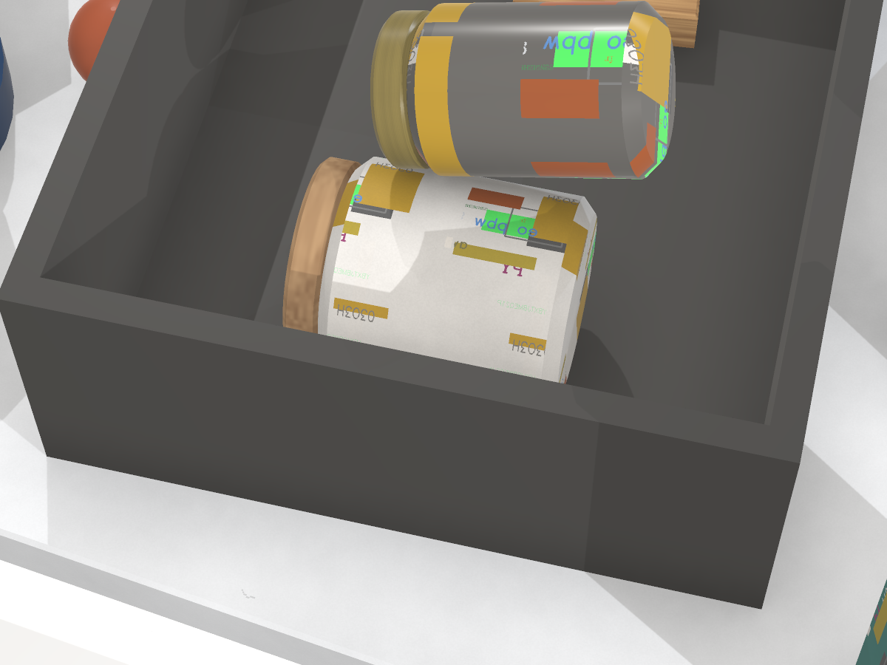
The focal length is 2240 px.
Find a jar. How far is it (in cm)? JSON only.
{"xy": [442, 266], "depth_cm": 87.5}
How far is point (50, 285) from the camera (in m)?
0.832
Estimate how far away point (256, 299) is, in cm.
96.8
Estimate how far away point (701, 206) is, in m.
0.992
